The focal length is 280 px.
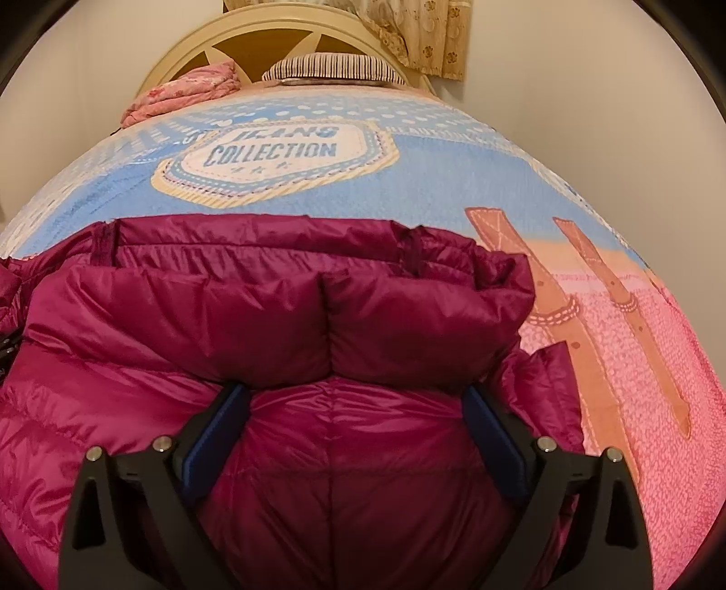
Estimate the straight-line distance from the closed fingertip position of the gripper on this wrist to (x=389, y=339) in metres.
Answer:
0.041

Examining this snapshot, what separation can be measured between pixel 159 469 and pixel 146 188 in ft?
1.150

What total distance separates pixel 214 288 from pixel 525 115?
1.973m

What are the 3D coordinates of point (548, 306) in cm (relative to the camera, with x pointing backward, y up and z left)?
(-15.9, 0.2, -13.4)

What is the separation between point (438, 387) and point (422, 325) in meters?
0.035

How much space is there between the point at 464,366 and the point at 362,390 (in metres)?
0.042

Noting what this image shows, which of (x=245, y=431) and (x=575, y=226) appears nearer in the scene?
(x=245, y=431)

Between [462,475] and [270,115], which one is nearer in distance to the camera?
[462,475]

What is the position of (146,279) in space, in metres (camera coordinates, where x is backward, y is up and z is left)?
(-0.095, 0.013, 0.089)

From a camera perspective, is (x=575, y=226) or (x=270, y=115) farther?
(x=270, y=115)

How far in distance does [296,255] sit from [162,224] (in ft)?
0.250

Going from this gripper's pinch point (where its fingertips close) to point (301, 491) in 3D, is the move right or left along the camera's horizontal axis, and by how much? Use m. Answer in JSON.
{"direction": "left", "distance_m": 0.020}

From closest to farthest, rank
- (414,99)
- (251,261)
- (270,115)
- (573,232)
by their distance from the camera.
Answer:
(251,261) < (573,232) < (270,115) < (414,99)

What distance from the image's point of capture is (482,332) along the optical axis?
0.093 m

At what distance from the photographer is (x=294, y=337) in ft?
0.327

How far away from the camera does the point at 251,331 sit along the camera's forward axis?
0.316 ft

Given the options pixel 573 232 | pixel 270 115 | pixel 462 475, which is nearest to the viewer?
pixel 462 475

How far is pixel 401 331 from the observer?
0.096 metres

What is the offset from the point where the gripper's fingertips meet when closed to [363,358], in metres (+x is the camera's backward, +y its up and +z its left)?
(0.023, 0.018, -0.002)

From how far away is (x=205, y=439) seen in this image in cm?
6.9

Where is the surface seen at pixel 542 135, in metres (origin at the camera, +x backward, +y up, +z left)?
(-1.094, 1.011, -1.087)

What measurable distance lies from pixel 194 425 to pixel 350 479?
5.6 centimetres

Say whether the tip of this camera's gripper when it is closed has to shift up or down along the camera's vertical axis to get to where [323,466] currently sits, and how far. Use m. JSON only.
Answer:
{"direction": "down", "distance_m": 0.020}

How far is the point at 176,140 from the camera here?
1.253ft

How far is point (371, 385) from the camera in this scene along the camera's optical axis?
11.3cm

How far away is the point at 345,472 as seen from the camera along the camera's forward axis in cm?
8.7

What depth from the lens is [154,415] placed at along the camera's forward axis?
0.094m
